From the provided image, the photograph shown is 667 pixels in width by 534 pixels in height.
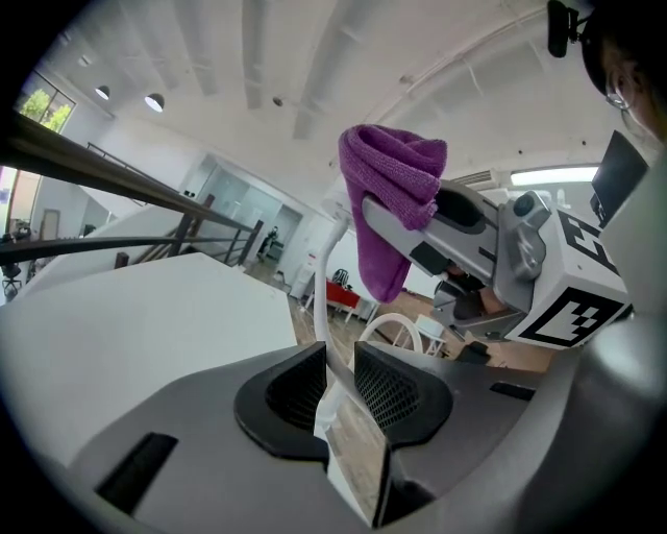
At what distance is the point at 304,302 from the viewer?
13.233 ft

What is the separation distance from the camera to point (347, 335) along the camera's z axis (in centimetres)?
351.1

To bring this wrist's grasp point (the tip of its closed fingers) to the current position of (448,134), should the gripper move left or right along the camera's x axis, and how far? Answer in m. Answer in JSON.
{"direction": "right", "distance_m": 1.654}

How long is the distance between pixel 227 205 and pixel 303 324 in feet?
16.556

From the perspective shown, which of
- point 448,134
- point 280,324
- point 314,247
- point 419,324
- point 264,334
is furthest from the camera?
point 314,247

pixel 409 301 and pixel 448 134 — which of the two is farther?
pixel 409 301

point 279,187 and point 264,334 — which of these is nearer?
point 264,334

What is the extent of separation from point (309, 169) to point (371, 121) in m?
2.365

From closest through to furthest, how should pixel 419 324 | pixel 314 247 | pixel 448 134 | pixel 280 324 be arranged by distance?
pixel 280 324 < pixel 448 134 < pixel 419 324 < pixel 314 247

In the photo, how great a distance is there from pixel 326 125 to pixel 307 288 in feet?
13.247

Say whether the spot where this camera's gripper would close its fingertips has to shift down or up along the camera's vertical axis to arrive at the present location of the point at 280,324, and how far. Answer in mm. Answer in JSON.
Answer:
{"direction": "down", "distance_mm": 197}

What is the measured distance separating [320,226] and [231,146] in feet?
11.213

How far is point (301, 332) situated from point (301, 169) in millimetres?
4118

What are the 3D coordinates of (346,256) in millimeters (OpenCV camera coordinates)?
(190, -270, 4628)

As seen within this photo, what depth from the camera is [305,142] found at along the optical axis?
12.535 feet

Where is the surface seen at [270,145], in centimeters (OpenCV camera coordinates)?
(-192.3, -331.0, 354.3)

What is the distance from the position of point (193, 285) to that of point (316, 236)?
12.791ft

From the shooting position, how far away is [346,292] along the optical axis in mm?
4030

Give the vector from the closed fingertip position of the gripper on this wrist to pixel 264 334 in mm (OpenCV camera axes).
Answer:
(-266, 182, 373)

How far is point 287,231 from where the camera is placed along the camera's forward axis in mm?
6609

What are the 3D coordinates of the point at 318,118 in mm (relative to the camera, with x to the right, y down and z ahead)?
(-491, -3319, 2790)

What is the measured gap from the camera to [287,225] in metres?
6.575

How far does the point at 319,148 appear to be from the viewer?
149.41 inches

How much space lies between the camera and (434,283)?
359.1 centimetres

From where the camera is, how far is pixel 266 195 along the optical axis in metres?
5.262

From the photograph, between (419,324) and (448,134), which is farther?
(419,324)

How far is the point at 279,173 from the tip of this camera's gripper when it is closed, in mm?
4785
